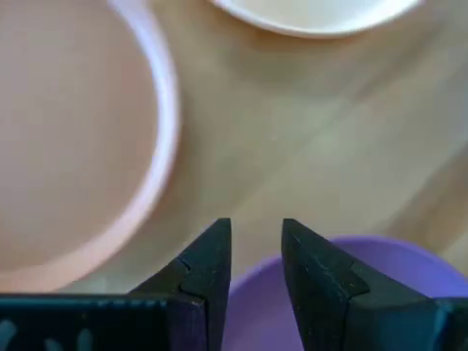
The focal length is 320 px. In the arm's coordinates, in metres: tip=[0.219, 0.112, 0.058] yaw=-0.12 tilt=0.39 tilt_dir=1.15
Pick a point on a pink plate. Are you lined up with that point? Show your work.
Pink plate: at (26, 136)
Spot straight below the gripper: (235, 214)
Offset right in the image ≈ -0.110 m
Offset up in the image ≈ 0.042 m
Image right, in the arm's axes = (cos(yaw), sin(yaw)) = (cos(-0.12), sin(-0.12)) = (0.993, -0.120)
Image up, in the arm's axes = (-sin(yaw), cos(yaw)) = (0.120, 0.993)
Move = offset right * image right + offset up * image up = -0.110 * (0.993, -0.120) + 0.042 * (0.120, 0.993) = (-0.104, 0.055) m
New position = tip + move = (0.219, 0.112) + (-0.104, 0.055) = (0.115, 0.167) m
Length of the move = sqrt((-0.104)^2 + 0.055^2) = 0.118 m
Lined up (within 0.02 m)? 0.118 >= 0.02, so no
